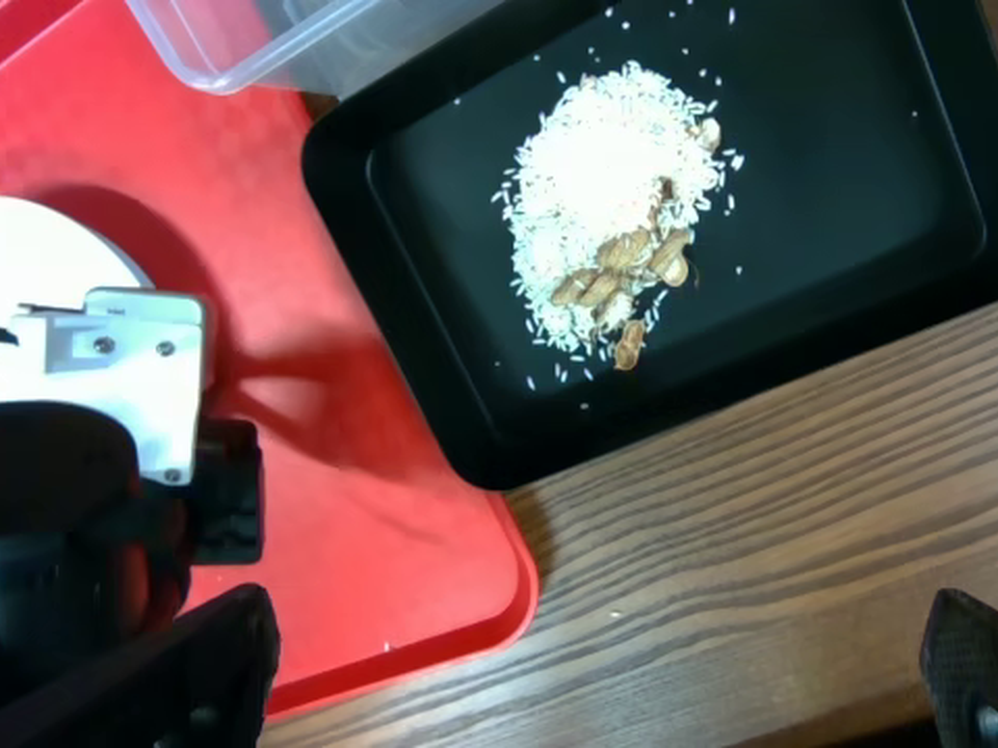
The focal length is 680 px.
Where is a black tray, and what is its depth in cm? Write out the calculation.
Location: (888, 227)
Endpoints: (368, 301), (994, 56)
Span in the image = sqrt((994 - 368)^2 + (301 - 56)^2) = 672 px
True span: about 26.8 cm
Depth = focal length * true span / span in the image = 680 * 26.8 / 672 = 27.1 cm
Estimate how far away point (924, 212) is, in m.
0.287
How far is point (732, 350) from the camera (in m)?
0.316
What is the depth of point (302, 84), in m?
0.261
